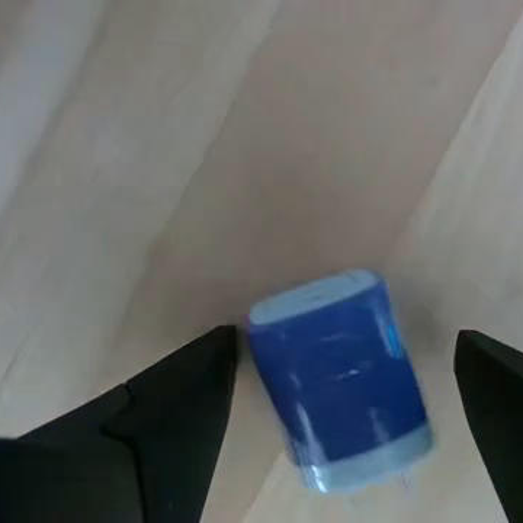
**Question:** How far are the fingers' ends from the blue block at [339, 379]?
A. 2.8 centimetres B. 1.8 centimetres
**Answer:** A.

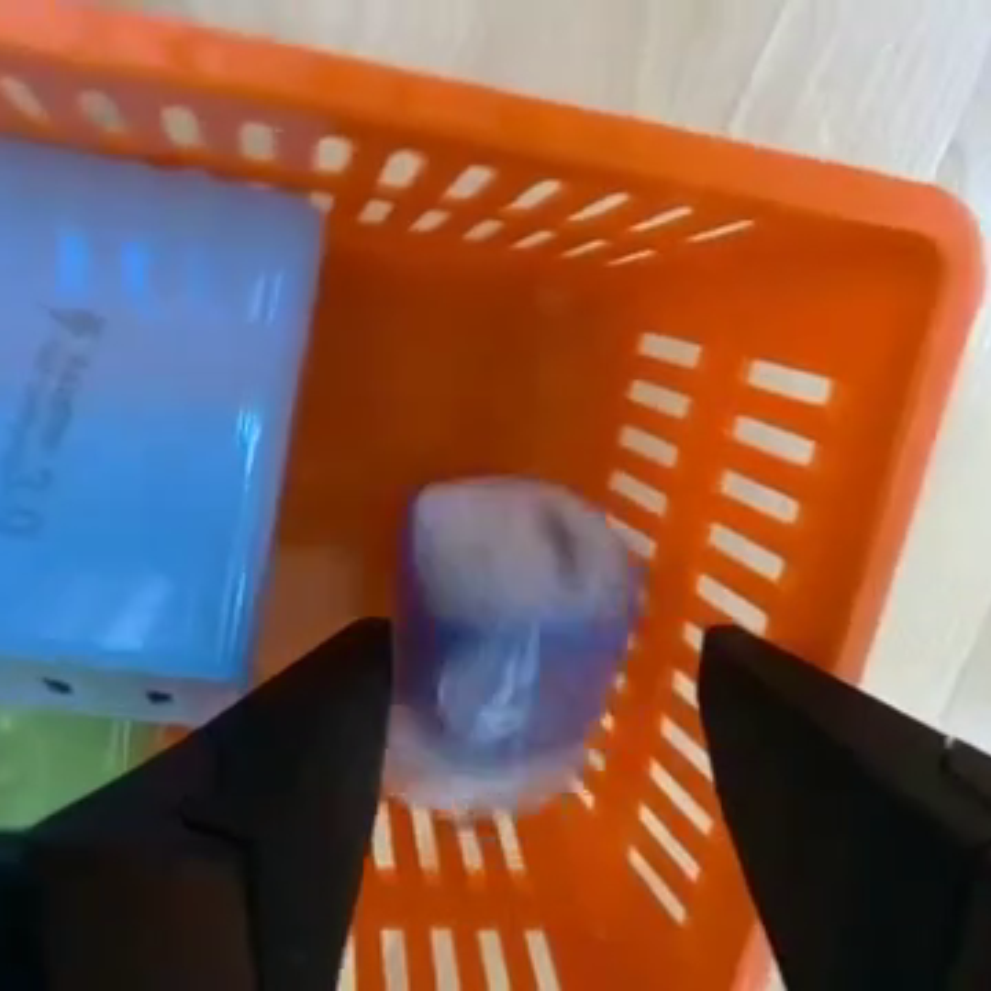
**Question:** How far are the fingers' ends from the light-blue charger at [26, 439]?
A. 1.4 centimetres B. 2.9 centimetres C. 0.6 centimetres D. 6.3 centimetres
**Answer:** D.

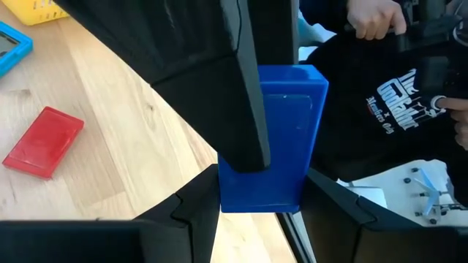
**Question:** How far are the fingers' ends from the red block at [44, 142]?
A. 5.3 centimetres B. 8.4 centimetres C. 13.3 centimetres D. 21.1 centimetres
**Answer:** D.

